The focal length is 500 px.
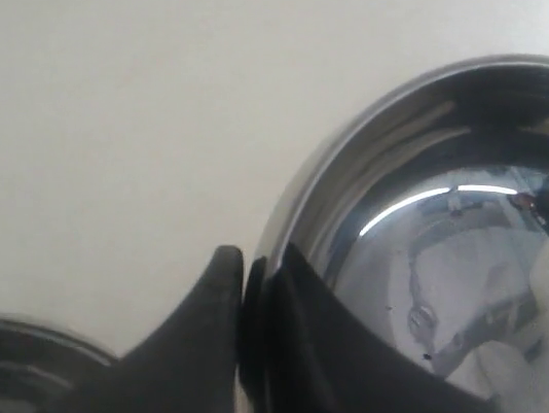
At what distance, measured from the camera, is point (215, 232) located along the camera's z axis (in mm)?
220

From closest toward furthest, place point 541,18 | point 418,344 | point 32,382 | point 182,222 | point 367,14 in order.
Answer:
point 418,344
point 32,382
point 182,222
point 367,14
point 541,18

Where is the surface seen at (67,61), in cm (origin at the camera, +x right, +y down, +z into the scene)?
(-8.7, -6.1, 20.9)

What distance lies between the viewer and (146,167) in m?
0.21

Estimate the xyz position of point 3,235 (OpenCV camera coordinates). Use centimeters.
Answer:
(-10.4, 1.1, 19.3)

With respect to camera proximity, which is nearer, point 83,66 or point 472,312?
point 472,312

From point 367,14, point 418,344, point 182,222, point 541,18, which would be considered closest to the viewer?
point 418,344

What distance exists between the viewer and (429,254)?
0.17 meters

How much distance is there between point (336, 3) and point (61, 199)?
163mm

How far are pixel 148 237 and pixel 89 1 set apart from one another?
0.10 metres

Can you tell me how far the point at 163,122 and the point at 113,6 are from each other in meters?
0.06

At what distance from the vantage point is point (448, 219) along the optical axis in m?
0.17

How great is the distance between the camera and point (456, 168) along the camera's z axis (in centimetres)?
17.7

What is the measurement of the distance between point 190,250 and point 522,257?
126 millimetres

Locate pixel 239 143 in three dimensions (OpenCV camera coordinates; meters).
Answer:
(-0.016, -0.029, 0.229)

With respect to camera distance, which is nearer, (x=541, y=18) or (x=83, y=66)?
(x=83, y=66)

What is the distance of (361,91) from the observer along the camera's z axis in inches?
9.99

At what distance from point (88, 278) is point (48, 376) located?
3.7 cm

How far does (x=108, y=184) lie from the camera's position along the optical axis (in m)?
0.21

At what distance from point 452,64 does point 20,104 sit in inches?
8.47

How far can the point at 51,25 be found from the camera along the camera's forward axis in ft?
0.68

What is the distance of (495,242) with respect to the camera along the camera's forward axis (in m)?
0.17

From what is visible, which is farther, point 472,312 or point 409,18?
point 409,18
